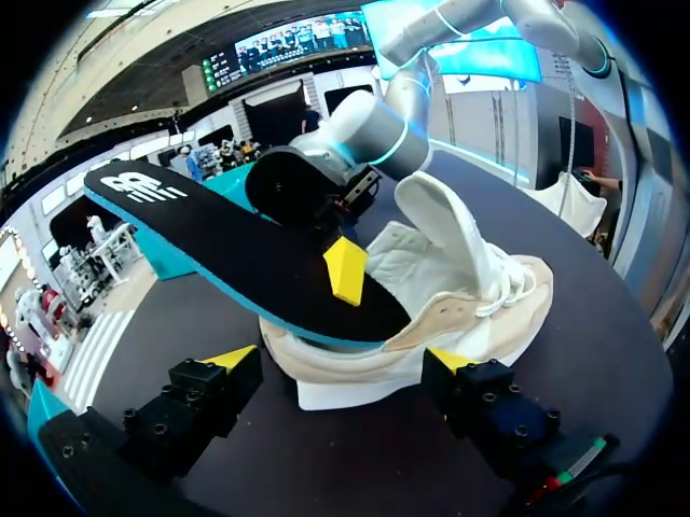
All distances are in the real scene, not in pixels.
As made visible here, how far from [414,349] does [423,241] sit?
8.4 centimetres

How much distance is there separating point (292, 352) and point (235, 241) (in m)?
0.076

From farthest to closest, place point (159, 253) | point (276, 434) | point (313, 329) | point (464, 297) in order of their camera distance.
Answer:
1. point (159, 253)
2. point (276, 434)
3. point (464, 297)
4. point (313, 329)

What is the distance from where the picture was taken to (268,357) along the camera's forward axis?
9.16 inches

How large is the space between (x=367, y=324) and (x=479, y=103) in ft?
14.666

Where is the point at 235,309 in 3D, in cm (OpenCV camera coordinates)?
(-15.9, 6.8, 30.9)

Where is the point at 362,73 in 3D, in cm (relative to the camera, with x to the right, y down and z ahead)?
(64.5, -612.6, 542.8)

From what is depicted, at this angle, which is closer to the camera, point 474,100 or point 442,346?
point 442,346

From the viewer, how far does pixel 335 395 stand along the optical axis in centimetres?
16.2

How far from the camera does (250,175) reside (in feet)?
0.604

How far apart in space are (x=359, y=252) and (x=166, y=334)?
359 mm

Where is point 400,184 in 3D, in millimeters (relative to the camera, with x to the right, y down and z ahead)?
(38, -52, 140)

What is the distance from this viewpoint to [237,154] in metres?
6.180

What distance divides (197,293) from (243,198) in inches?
7.85

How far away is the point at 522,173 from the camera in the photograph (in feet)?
7.807

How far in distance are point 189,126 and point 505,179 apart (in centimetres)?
886.5

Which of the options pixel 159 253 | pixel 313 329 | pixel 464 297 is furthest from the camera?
pixel 159 253

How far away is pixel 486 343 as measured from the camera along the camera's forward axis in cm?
13.7

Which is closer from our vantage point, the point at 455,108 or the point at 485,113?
the point at 485,113

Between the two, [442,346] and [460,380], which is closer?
[460,380]

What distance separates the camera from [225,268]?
87 mm

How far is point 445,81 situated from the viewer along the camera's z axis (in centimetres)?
319.3

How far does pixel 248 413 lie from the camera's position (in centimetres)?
17.8
